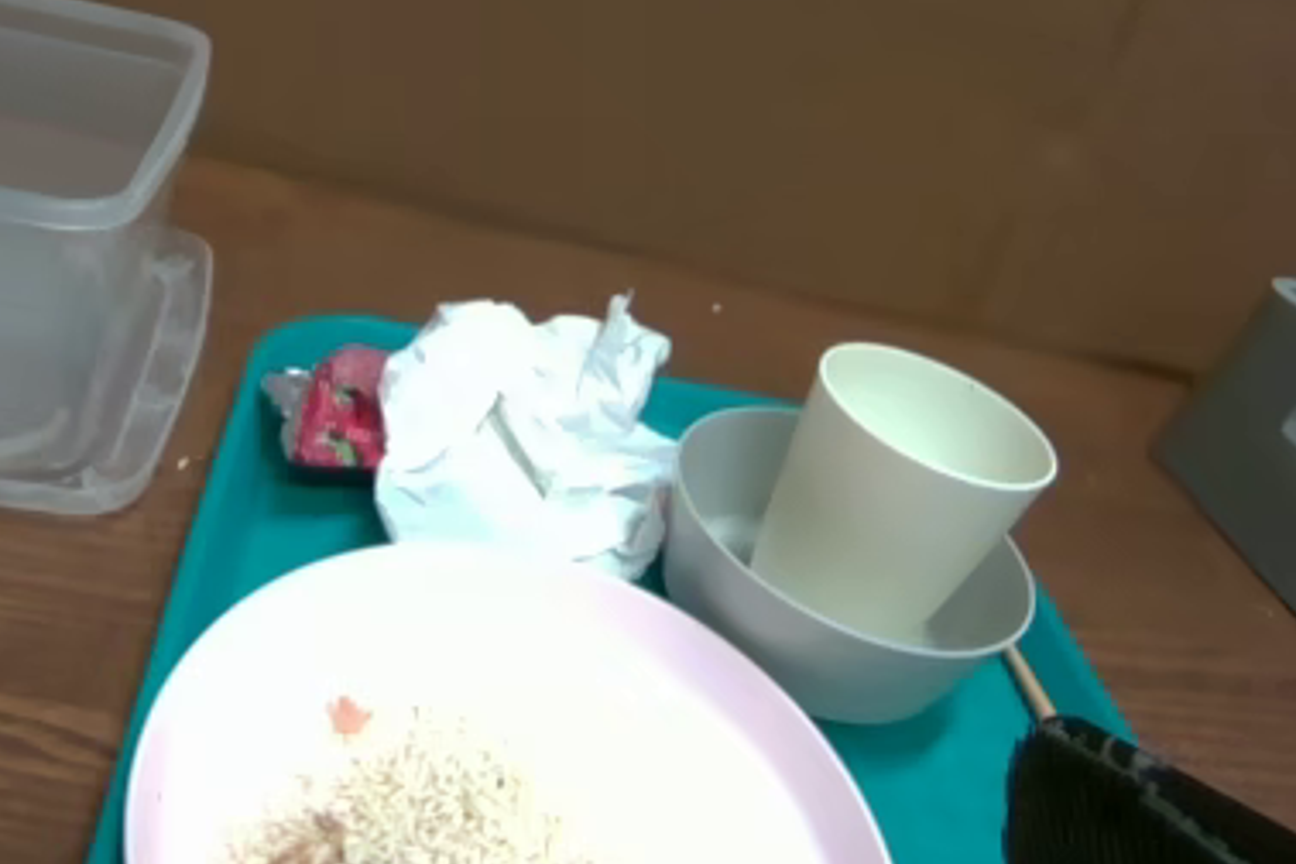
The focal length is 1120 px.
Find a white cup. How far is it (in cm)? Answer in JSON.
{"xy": [917, 464], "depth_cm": 31.4}
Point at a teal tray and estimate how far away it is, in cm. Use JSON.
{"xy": [279, 519], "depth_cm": 36.4}
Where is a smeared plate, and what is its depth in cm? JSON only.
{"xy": [468, 632], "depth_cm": 33.0}
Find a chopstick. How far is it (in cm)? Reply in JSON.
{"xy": [1023, 677], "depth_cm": 38.3}
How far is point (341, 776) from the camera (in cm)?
27.6
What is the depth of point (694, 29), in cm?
56.4
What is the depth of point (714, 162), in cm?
60.2
